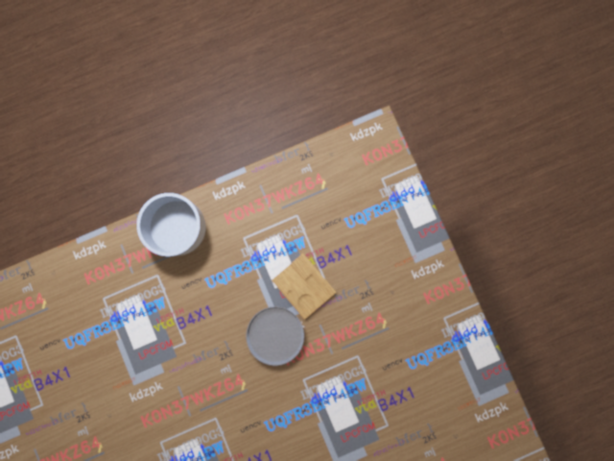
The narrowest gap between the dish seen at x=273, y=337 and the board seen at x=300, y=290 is 0.007 meters.
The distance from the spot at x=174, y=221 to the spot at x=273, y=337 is 0.282 meters.
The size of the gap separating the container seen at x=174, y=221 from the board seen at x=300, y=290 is 0.148 meters.
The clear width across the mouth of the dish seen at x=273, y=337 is 0.102 meters.
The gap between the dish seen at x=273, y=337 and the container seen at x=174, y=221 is 0.164 meters.
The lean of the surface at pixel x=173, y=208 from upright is 90°.
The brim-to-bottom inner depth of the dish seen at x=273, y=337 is 0.013 meters.
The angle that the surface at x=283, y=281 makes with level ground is 0°.
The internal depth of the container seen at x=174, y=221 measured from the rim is 0.055 meters.
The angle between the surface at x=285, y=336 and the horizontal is 0°.
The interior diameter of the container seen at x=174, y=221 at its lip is 0.100 meters.
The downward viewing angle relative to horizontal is 86°.
